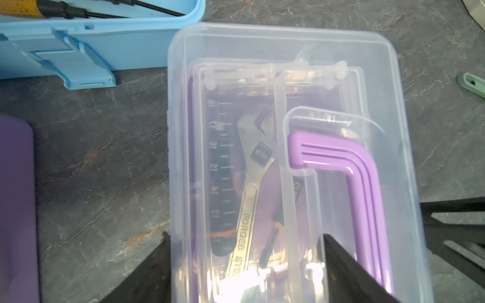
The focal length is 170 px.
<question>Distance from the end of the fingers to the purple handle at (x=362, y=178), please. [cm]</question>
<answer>Approximately 7.5 centimeters.</answer>
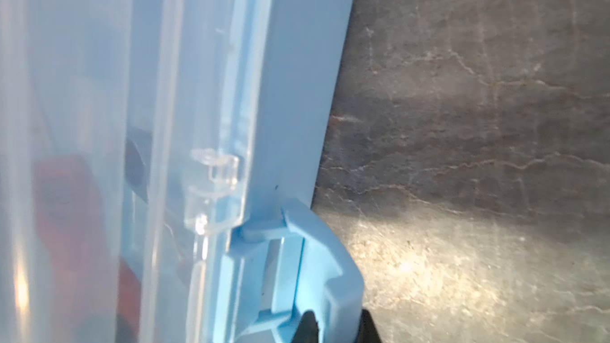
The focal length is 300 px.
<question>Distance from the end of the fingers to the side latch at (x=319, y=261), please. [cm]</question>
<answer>Approximately 2.3 centimeters.</answer>
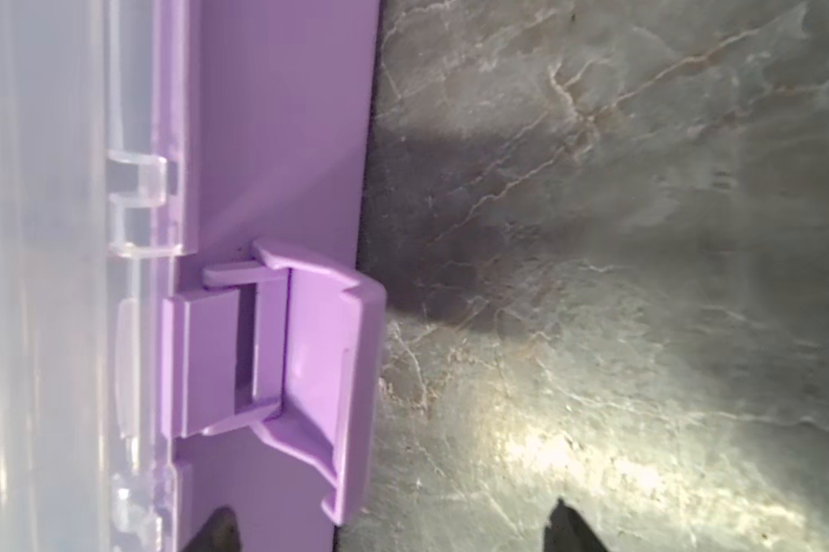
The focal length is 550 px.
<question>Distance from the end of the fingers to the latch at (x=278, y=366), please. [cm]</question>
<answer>Approximately 4.6 centimeters.</answer>
